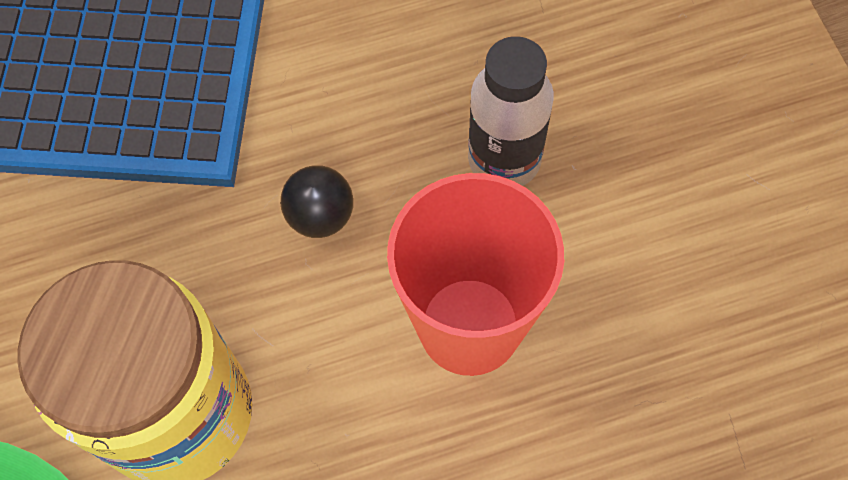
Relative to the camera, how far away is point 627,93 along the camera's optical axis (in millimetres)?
618

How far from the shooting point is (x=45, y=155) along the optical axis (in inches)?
23.33

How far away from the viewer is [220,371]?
1.530 feet

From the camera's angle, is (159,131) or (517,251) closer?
(517,251)

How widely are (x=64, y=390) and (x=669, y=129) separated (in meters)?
0.364

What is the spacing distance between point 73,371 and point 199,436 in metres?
0.070

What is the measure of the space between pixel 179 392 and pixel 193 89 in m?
0.232

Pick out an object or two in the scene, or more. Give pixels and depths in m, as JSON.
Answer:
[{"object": "ball", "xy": [316, 201], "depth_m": 0.552}, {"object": "jar", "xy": [135, 373], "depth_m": 0.427}]

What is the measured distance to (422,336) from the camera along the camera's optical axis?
503 millimetres

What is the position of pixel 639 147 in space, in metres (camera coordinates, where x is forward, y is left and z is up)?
(0.604, -0.124, 0.053)

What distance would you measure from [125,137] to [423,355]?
0.687 feet

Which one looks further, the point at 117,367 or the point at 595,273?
the point at 595,273

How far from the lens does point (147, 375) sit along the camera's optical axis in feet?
1.401

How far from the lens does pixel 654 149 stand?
23.76 inches

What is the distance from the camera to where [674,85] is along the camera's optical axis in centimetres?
61.9

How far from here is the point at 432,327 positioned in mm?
455

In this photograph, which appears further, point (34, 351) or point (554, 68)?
point (554, 68)

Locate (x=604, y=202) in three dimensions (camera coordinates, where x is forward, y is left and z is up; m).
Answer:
(0.591, -0.102, 0.021)
